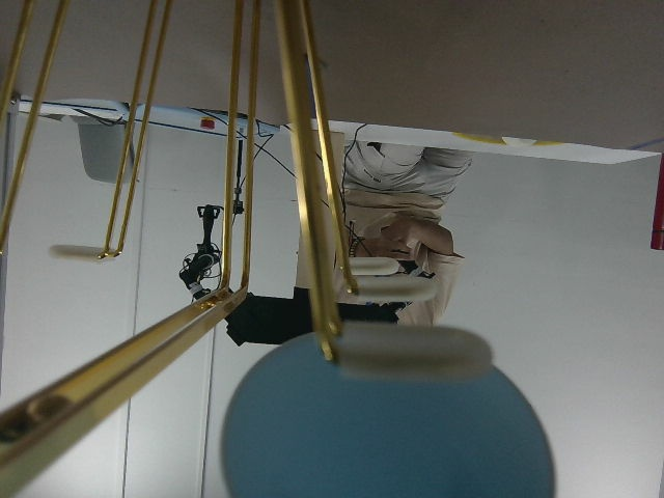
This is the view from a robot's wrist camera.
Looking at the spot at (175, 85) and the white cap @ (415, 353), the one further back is the spot at (175, 85).
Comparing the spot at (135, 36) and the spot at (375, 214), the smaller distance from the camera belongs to the spot at (135, 36).
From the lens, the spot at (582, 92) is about 0.41 m away.
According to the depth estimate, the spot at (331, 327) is 0.10 m from the camera.
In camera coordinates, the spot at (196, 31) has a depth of 0.35 m.
